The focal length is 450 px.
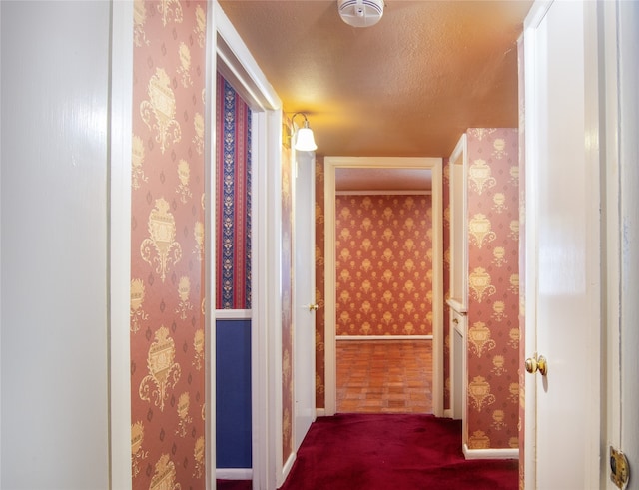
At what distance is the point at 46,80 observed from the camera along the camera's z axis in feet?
2.08

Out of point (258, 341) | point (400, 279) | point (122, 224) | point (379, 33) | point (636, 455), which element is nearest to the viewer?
point (636, 455)

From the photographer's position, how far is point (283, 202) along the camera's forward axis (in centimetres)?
261

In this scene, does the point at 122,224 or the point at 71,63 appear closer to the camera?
the point at 71,63

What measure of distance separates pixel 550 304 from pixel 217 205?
1.80 meters

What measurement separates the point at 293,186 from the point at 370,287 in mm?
4016

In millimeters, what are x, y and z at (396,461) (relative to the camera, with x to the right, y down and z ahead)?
(483, 1351, 2809)

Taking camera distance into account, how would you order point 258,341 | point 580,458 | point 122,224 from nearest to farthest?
point 122,224
point 580,458
point 258,341

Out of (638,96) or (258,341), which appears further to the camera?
(258,341)

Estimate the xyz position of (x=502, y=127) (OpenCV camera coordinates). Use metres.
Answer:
(1.18, -0.76, 2.91)

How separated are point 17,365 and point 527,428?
63.2 inches

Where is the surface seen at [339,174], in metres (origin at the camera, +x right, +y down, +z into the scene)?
(0.24, -0.84, 5.33)

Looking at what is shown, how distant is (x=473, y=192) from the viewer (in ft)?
9.72

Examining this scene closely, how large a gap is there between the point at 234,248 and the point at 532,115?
5.38ft

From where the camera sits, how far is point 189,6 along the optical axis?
1226mm

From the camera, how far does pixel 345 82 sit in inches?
84.6

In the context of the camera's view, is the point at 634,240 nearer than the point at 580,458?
Yes

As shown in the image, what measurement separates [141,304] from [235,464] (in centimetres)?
198

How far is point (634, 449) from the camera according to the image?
0.66 m

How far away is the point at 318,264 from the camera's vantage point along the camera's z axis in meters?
3.78

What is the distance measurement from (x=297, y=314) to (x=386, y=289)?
3.64 metres

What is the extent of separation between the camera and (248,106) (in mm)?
2438

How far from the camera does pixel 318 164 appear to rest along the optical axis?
378 cm
